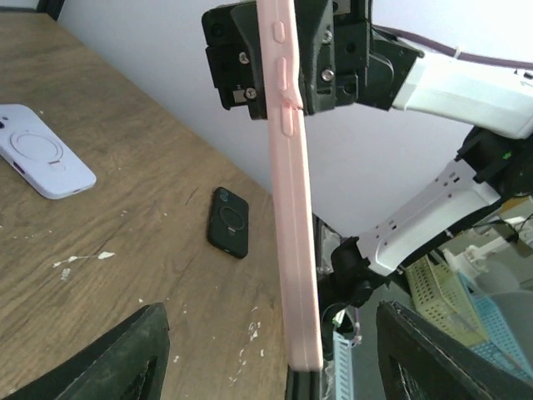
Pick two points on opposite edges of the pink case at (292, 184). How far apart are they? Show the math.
Real size ~ 1.1 cm
Endpoints: (273, 186), (309, 183)
Size in the image = sqrt((309 - 273)**2 + (186 - 183)**2) = 36 px
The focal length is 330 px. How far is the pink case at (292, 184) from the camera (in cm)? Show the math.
Distance from the camera = focal length * real size / size in the image = 330 * 1.1 / 36 = 10.1 cm
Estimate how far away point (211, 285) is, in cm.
47.1
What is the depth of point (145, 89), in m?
0.76
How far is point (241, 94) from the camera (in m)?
0.23
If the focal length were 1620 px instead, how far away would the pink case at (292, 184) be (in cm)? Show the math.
Distance from the camera = focal length * real size / size in the image = 1620 * 1.1 / 36 = 49.5 cm
